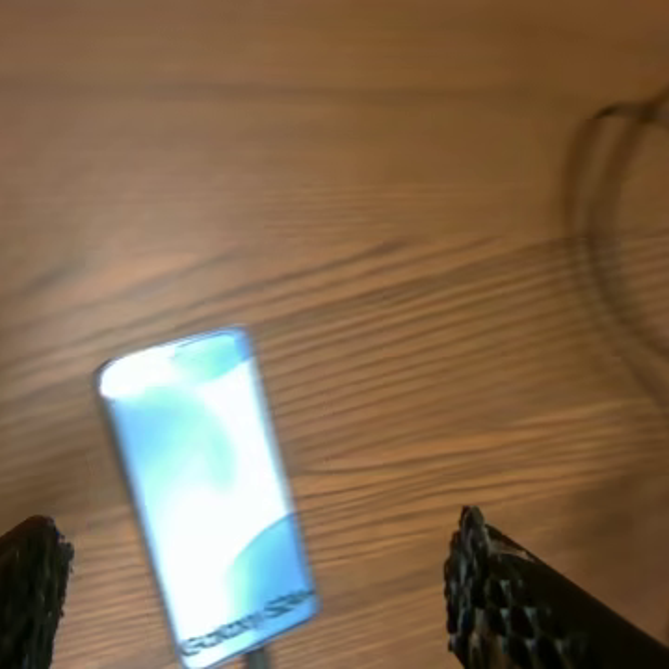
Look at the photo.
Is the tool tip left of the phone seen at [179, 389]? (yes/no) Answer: No.
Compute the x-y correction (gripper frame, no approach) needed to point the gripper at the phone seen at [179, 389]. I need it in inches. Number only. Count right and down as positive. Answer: -1.6, 3.2
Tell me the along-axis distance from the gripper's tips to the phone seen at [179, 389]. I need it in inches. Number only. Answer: 7.2
